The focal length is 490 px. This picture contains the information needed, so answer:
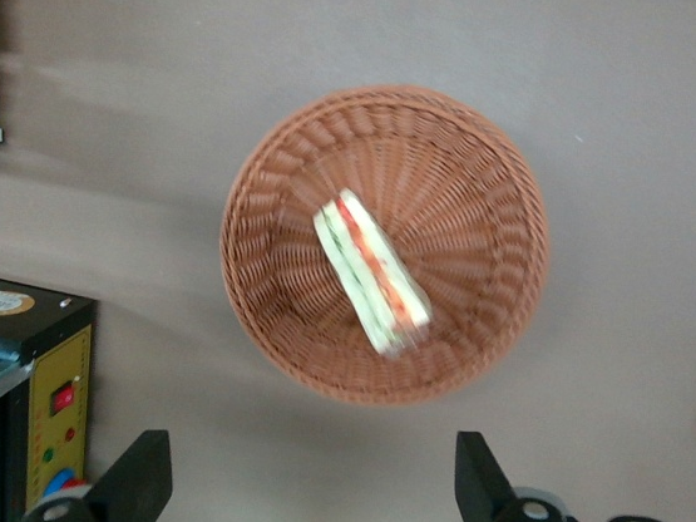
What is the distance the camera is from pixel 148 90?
46.5 centimetres

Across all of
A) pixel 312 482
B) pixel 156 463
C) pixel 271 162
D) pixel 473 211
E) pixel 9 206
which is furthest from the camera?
pixel 312 482

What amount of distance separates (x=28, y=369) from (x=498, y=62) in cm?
49.1

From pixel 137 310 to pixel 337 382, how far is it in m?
0.228

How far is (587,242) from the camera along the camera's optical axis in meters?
0.477

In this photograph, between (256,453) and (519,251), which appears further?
(256,453)

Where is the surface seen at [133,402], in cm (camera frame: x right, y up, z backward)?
(-24.2, -16.0, -54.3)

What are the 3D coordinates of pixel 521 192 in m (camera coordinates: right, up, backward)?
(0.148, 0.058, -0.416)

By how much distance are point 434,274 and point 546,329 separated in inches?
5.33

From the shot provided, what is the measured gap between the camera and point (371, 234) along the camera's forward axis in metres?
0.415

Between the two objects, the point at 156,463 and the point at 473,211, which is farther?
the point at 473,211

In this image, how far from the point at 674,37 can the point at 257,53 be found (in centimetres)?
37.0

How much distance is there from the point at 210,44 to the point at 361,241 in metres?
0.231

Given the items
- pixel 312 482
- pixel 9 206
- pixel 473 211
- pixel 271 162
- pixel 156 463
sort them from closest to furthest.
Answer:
pixel 156 463 → pixel 271 162 → pixel 473 211 → pixel 9 206 → pixel 312 482

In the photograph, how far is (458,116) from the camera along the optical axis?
40.6 centimetres

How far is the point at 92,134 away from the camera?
477mm

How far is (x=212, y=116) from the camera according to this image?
18.39 inches

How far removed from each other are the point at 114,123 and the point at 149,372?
26.2 cm

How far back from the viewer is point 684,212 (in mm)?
466

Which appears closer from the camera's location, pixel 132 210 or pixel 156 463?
pixel 156 463

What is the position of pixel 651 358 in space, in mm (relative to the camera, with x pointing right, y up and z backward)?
(320, -102, -501)

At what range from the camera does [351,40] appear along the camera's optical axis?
44.6 cm

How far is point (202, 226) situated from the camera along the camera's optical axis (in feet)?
1.617
